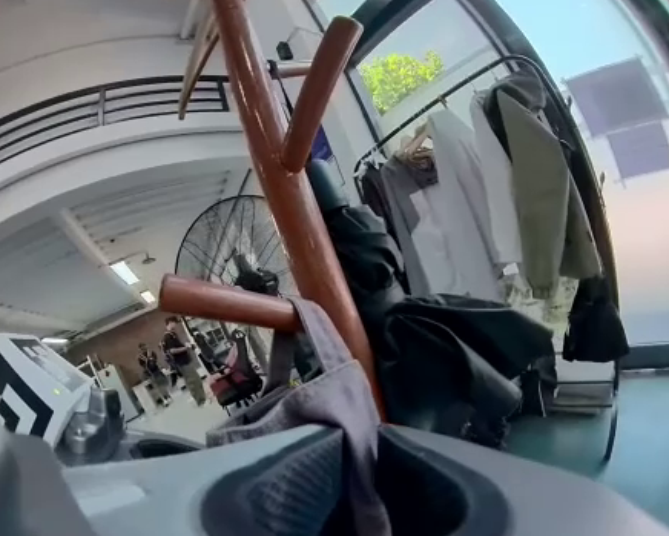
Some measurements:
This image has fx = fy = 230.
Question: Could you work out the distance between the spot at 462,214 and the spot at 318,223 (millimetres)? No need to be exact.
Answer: 694 millimetres

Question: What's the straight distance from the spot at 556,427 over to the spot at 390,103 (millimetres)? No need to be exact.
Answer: 1952 millimetres

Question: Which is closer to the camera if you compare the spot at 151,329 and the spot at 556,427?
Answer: The spot at 556,427

